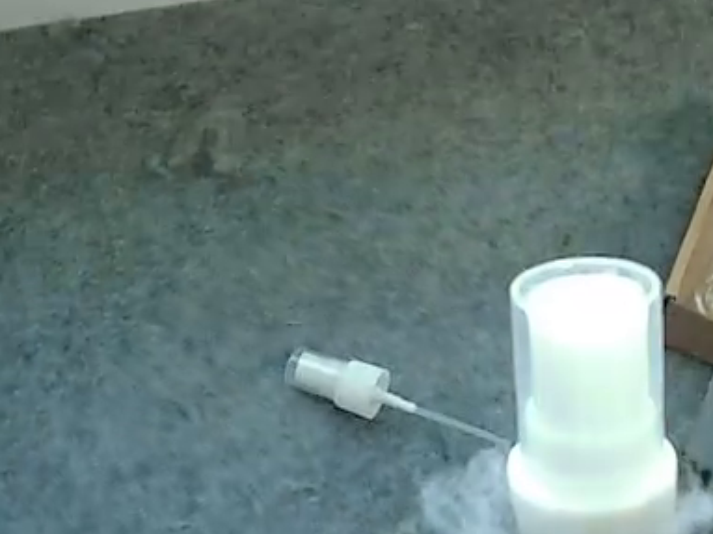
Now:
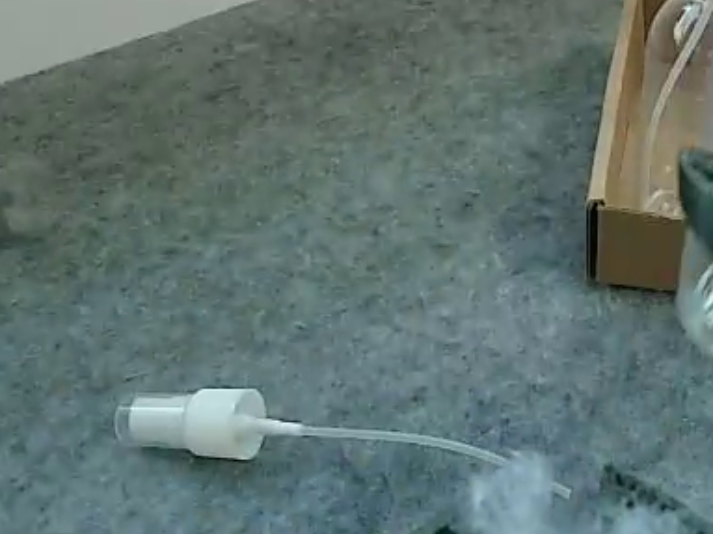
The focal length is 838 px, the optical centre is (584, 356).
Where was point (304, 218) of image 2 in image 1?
[439, 213]
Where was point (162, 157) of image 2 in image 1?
[334, 120]
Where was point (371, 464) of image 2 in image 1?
[457, 446]
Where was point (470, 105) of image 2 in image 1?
[589, 136]
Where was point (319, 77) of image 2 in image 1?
[471, 71]
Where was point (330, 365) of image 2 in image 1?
[440, 353]
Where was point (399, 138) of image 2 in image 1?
[526, 155]
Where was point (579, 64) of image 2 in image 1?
[689, 118]
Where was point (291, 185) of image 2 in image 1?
[433, 177]
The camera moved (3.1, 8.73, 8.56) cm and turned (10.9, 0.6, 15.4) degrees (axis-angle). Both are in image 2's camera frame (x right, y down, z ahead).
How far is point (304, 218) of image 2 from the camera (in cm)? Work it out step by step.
Same point in image 1: (439, 213)
Lens distortion: small
With the camera's turn undone = (439, 213) rotated by (-10.9, -0.6, -15.4) degrees = (420, 416)
Shift in y = 416 − 218 = 198 px
Pixels from centre = 416 − 356 = 60 px
Depth = (focal length × move down − pixels from centre × move ahead) / shift = (838 × 8.73 − 60 × 8.56) / 198 = (7315.74 − 513.6) / 198 = 6802.14 / 198 = 34.4 cm
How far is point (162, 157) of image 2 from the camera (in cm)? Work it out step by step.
Same point in image 1: (334, 120)
Lens distortion: small
With the camera's turn undone = (334, 120) rotated by (-10.9, -0.6, -15.4) degrees = (300, 356)
Shift in y = 356 − 157 = 199 px
Pixels from centre = 356 − 356 = 0 px
Depth = (focal length × move down − pixels from centre × move ahead) / shift = (838 × 8.73 − 0 × 8.56) / 199 = (7315.74 − 0) / 199 = 7315.74 / 199 = 36.8 cm
